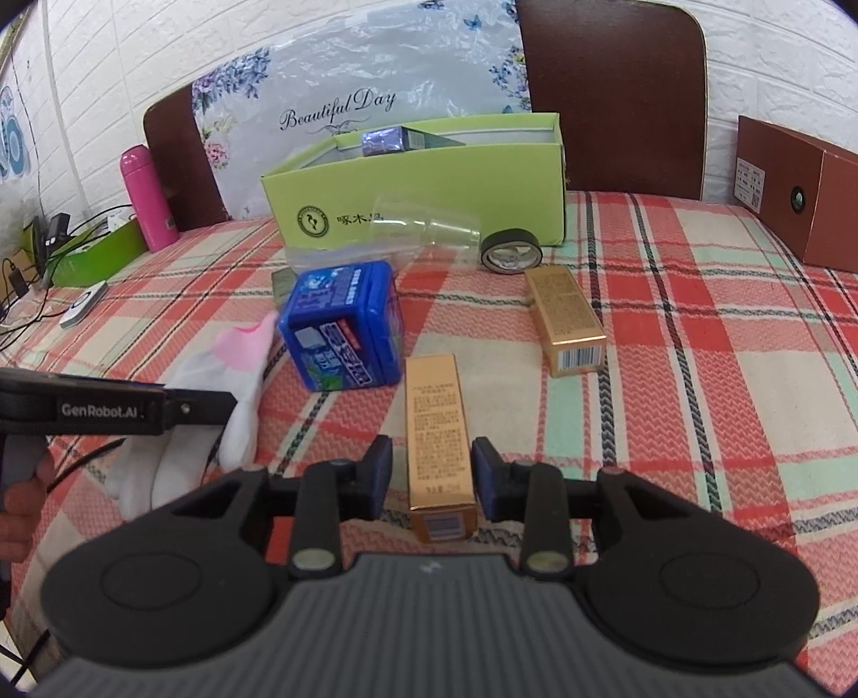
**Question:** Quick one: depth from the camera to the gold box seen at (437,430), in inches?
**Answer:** 5.3 inches.

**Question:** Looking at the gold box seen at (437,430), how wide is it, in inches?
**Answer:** 0.8 inches.

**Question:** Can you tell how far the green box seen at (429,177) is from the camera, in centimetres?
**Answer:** 29.7 centimetres.

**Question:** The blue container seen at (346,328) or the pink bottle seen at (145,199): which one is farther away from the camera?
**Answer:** The pink bottle.

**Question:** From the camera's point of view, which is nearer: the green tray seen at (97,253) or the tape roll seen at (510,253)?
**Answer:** The tape roll.

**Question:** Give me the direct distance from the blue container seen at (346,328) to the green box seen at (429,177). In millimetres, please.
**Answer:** 166 millimetres.

